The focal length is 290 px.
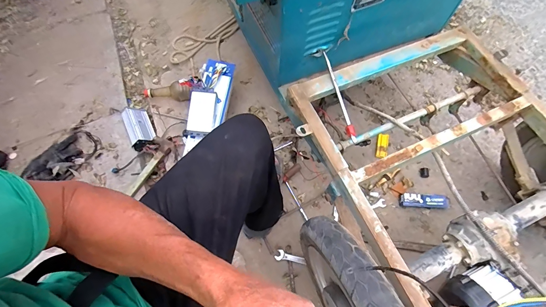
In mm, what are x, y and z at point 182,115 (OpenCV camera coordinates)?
(-360, -151, 1171)

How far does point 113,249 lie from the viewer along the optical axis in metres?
0.313

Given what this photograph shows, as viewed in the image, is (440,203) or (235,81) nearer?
(440,203)

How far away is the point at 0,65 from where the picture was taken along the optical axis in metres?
1.274

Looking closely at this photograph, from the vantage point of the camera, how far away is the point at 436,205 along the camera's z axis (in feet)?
3.215

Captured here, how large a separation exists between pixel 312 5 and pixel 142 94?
2.706 feet

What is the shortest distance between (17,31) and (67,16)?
234mm

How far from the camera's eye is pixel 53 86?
1.221 meters

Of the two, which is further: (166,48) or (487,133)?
(166,48)

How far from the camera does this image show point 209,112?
107.4cm

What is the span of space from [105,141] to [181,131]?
276 mm

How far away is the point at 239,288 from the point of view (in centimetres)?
25.9

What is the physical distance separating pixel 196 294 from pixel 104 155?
98.3 centimetres

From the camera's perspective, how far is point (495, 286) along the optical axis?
0.647m

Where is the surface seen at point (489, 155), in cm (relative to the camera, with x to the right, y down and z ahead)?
(78.9, 0.8, 107.1)

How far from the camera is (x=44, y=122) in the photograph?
1.149 metres

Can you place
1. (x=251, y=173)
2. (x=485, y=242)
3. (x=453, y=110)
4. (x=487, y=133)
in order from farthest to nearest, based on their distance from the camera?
(x=487, y=133), (x=453, y=110), (x=485, y=242), (x=251, y=173)

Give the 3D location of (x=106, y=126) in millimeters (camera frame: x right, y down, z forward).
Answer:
(-642, -106, 1135)

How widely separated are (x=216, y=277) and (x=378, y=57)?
77.1 centimetres

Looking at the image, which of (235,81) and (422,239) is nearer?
(422,239)

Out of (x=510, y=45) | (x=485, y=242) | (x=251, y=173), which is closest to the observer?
(x=251, y=173)

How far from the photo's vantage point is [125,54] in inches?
53.17

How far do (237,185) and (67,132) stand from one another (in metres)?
0.976
